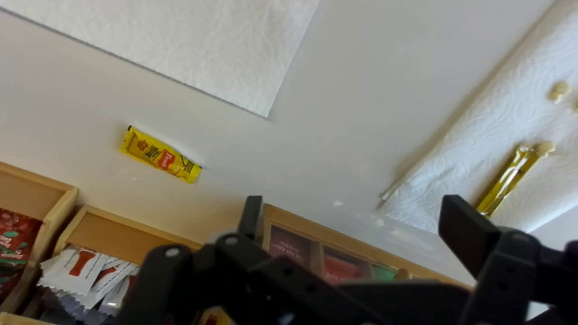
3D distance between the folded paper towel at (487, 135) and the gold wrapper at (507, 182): 6.9 cm
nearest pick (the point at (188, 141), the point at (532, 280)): the point at (532, 280)
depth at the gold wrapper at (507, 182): 34.8 cm
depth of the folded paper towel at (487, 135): 31.6 cm
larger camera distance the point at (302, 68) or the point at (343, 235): the point at (343, 235)
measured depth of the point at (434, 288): 9.4 cm
